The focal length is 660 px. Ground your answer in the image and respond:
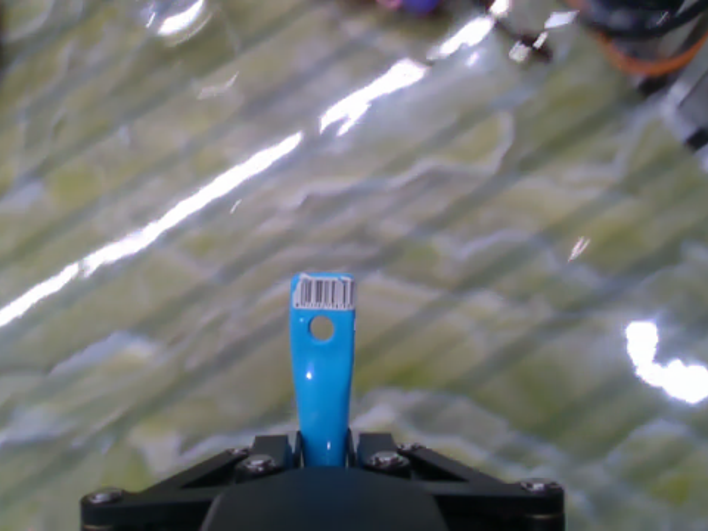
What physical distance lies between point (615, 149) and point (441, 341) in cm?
14.2

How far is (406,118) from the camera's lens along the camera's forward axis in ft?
1.25

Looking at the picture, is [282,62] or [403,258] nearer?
[403,258]

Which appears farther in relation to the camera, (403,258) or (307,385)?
(403,258)

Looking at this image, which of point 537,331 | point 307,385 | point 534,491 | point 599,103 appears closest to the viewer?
point 534,491

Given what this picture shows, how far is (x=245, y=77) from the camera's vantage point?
0.40 metres

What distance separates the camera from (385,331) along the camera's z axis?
35.4 centimetres

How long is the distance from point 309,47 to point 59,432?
0.26 metres

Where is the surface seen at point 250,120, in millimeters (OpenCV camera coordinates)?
(-61, -86, 391)

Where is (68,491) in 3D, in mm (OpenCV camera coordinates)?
(-149, 118, 347)

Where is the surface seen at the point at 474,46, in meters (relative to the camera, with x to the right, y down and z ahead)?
(0.070, -0.128, 0.390)

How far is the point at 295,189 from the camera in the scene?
0.38 meters

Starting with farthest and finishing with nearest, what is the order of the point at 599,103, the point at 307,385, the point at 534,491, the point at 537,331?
the point at 599,103 → the point at 537,331 → the point at 307,385 → the point at 534,491

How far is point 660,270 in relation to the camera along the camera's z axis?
350 mm

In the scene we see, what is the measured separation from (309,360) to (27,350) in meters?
0.27

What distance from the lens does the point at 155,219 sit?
0.38 m

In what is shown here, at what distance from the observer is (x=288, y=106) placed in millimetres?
390

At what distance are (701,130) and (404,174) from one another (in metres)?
0.16

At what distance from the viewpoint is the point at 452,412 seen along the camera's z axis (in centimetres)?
34.1

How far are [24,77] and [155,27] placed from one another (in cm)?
8.7

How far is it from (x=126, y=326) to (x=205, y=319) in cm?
4.5

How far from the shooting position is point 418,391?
0.34 meters

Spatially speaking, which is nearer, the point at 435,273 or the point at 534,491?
the point at 534,491
